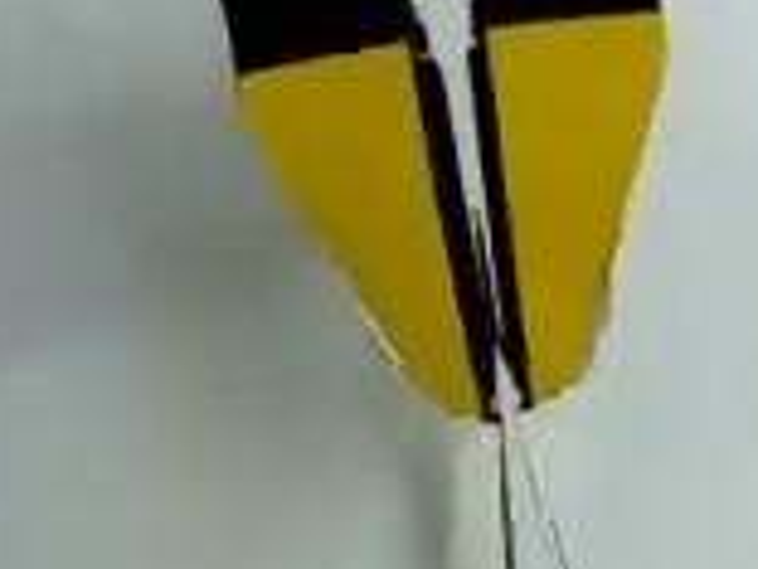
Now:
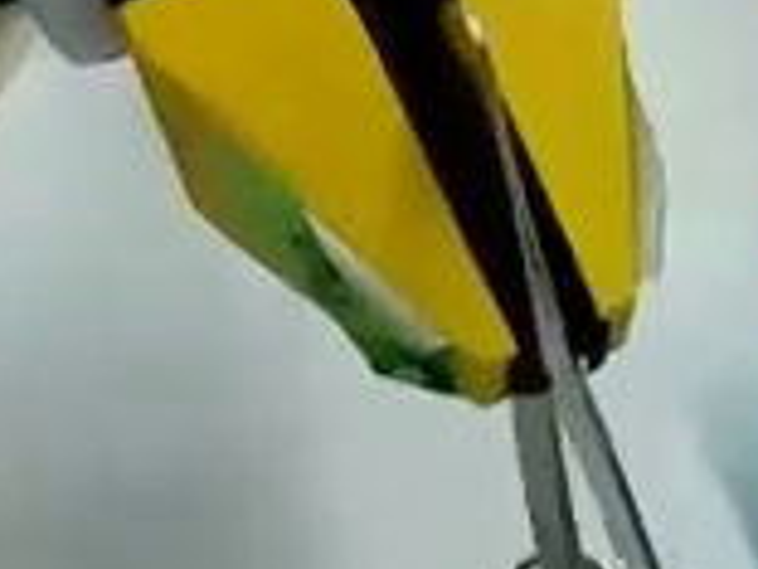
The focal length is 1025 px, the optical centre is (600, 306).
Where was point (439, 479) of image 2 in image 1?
[729, 240]
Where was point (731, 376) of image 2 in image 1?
out of view
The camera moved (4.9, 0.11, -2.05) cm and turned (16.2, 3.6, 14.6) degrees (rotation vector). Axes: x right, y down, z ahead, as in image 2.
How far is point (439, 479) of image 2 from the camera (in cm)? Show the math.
Same point in image 1: (729, 240)
Lens distortion: small
Without the rotation = (729, 240) rotated by (-16.2, -3.6, -14.6) degrees = (682, 507)
Shift in x = 682 - 439 = 243 px
Pixels from centre = 682 - 600 = 82 px
Depth = (focal length * move right - pixels from centre * move ahead) / shift = (1025 * 4.9 - 82 * (-2.05)) / 243 = (5022.5 - (-168.1)) / 243 = 5190.6 / 243 = 21.4 cm
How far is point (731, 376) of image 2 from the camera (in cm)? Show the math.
Same point in image 1: out of view, so can't triangulate
Estimated depth ~ 23.6 cm
